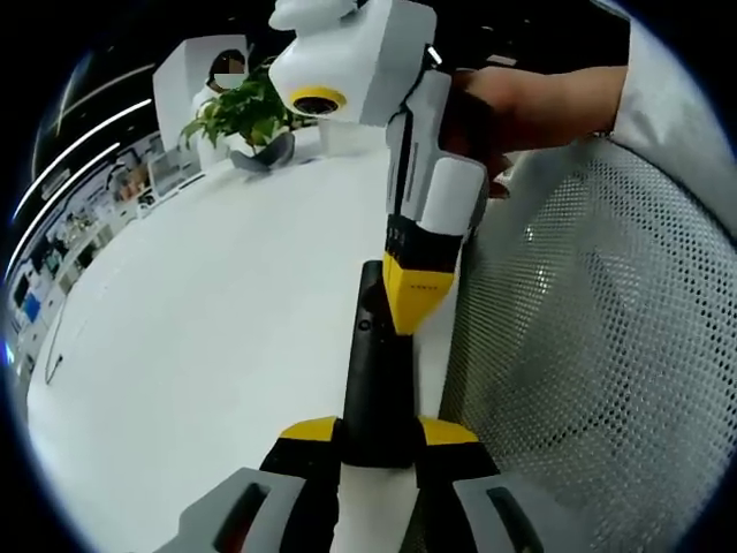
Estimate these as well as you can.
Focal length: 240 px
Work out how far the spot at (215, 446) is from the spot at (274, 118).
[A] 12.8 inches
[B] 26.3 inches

[B] 26.3 inches

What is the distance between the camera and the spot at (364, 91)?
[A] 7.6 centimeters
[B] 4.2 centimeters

[A] 7.6 centimeters

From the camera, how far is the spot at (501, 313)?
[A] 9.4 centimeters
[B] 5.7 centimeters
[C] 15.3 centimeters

[C] 15.3 centimeters

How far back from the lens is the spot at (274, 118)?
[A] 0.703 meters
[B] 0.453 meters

[B] 0.453 meters

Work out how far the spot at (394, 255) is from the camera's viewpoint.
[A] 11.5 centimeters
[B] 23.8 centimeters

[A] 11.5 centimeters

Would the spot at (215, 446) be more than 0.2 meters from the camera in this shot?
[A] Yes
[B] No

[B] No

